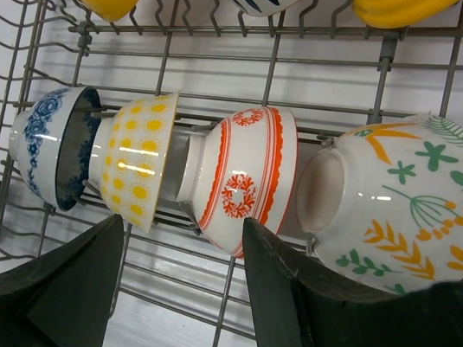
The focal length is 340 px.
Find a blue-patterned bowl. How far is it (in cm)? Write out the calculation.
Position in the image: (48, 141)
Endpoints: (40, 198), (63, 88)
Span in the image = √((63 - 40)² + (198 - 88)²) = 112 px
Physical span ≈ 9.4 cm
Depth = focal length · physical span / span in the image = 340 · 9.4 / 112 = 28.5 cm
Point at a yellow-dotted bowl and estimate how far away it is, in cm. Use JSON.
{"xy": [138, 158], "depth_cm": 23.0}
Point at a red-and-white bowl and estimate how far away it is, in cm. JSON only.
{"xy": [247, 180], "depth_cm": 19.8}
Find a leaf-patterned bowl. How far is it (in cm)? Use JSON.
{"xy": [394, 202], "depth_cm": 16.7}
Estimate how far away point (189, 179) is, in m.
0.224
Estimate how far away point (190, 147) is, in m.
0.228
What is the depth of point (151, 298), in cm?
34.8
